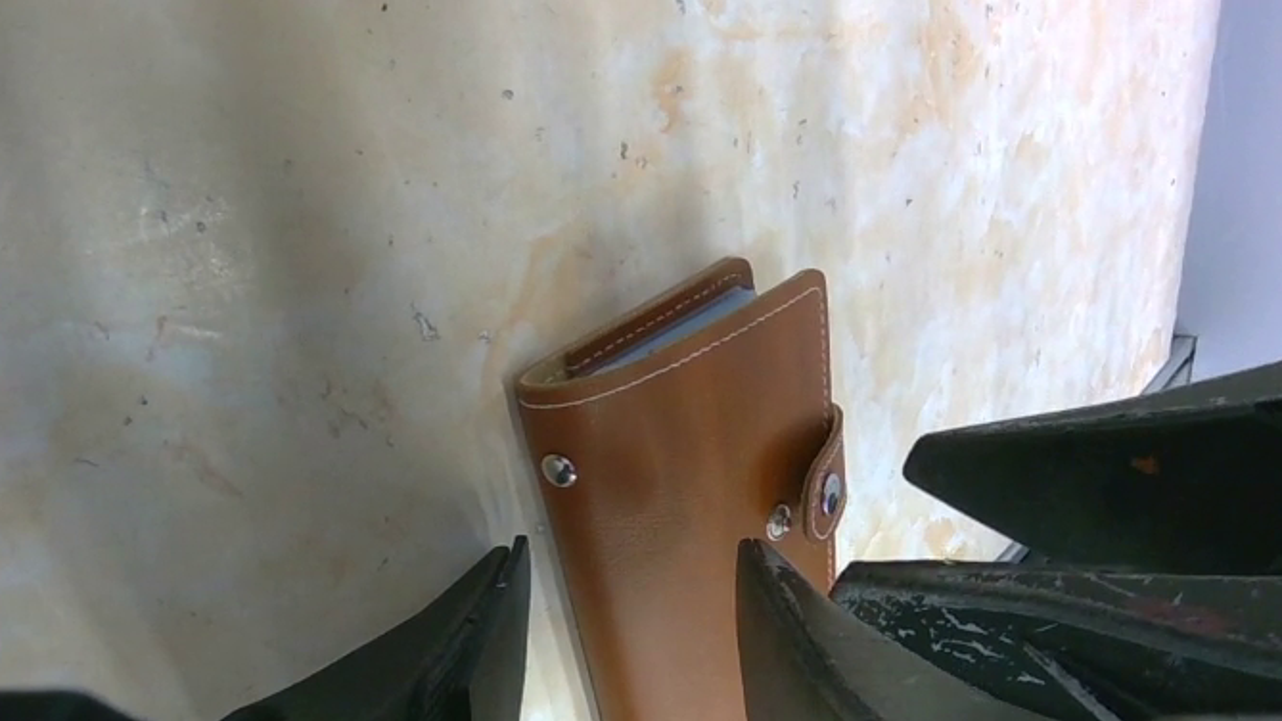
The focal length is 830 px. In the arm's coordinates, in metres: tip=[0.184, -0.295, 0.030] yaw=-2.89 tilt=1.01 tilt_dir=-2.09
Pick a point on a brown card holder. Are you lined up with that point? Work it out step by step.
Brown card holder: at (685, 441)
Where the gripper would land if lowered straight down: (607, 553)
Error right in the picture ≈ 0.017 m
Error up in the picture ≈ 0.018 m
Picture right, in the arm's axes = (cos(yaw), sin(yaw)) = (cos(-2.89), sin(-2.89)) = (-0.969, -0.249)
Picture up, in the arm's axes = (-sin(yaw), cos(yaw)) = (0.249, -0.969)
Move = error right · picture right + error up · picture up = 0.017 · (-0.969, -0.249) + 0.018 · (0.249, -0.969) = (-0.012, -0.022) m
Goal = tip + move = (0.184, -0.295) + (-0.012, -0.022) = (0.172, -0.317) m
Distance to move = √((-0.012)² + (-0.022)²) = 0.025 m
Lined up (within 0.02 m)? 0.025 ≥ 0.02, so no
